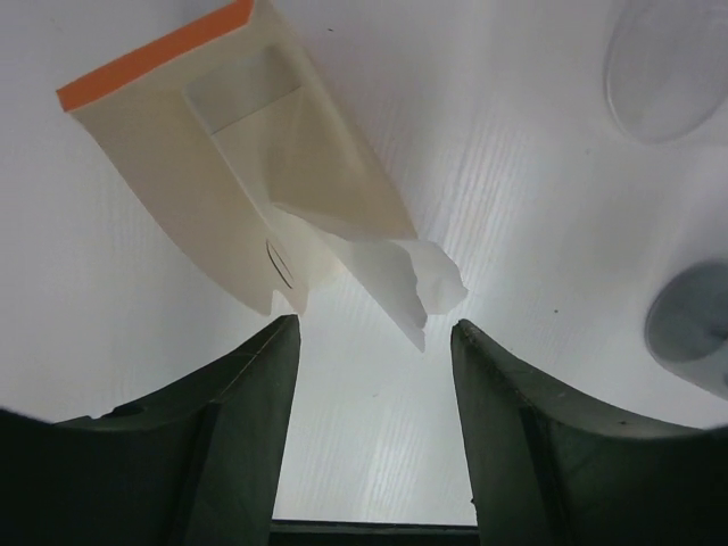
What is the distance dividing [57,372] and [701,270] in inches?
16.84

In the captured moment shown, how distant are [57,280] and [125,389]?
0.261 feet

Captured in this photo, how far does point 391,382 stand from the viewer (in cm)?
30.7

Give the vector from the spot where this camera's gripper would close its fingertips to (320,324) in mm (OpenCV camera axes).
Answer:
(-32, 13, 132)

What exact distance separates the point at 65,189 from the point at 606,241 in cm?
31.8

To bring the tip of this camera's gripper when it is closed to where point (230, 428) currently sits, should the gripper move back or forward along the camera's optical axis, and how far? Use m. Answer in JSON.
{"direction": "back", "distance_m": 0.067}

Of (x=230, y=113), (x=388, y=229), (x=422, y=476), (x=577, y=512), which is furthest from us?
(x=422, y=476)

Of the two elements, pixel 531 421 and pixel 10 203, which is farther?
pixel 10 203

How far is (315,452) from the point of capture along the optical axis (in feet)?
1.056

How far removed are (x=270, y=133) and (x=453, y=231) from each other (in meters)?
0.119

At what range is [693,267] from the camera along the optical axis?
0.305 m

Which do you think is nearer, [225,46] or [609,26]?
[225,46]

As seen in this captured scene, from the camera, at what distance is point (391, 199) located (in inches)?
10.04

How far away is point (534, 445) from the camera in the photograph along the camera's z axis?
71 millimetres

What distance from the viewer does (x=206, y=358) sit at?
27.8 centimetres

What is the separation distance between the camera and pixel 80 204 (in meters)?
0.232

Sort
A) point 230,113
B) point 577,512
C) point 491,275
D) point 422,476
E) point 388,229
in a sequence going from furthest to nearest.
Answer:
point 422,476 → point 491,275 → point 388,229 → point 230,113 → point 577,512

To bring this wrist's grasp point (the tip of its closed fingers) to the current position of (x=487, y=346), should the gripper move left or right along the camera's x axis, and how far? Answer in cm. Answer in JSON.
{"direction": "right", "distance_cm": 3.0}

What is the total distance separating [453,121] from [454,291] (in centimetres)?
10.0

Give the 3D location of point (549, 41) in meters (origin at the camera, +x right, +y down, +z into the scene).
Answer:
(0.095, -0.123, 0.233)

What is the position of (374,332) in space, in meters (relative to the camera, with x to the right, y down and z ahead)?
(0.003, 0.038, 0.289)

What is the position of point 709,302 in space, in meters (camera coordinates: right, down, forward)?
(0.244, 0.020, 0.316)

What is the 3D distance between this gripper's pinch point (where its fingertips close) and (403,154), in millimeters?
130

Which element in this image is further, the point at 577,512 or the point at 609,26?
the point at 609,26

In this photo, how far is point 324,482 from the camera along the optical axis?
335 millimetres

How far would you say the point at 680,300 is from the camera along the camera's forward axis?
31.2 cm

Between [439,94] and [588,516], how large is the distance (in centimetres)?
21.9
